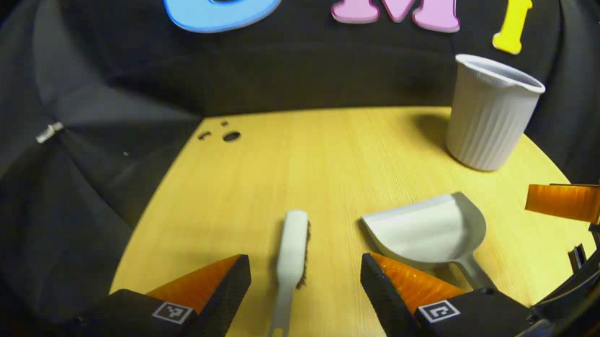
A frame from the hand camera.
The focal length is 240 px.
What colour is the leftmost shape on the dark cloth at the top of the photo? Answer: Light blue
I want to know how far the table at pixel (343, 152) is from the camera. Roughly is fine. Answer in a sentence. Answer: The z-distance from the camera to the table at pixel (343, 152) is 42 centimetres.
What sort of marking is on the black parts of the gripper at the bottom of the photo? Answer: They carry small square black-and-white markers.
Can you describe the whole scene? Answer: A wooden table stands in front of dark cloth decorated with colourful shapes, some of them letters. On it are a ribbed cup, a dustpan-like scoop, a small brush and a few little dark bits. Black and orange gripper fingers reach in from the bottom of the view.
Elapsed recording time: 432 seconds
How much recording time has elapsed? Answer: The elapsed recording time is 432 seconds.
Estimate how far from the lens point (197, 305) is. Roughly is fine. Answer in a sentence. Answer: The distance between the lens and point (197, 305) is 7 centimetres.
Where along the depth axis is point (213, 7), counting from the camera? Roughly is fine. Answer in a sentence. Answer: Point (213, 7) sits 34 centimetres from the camera.
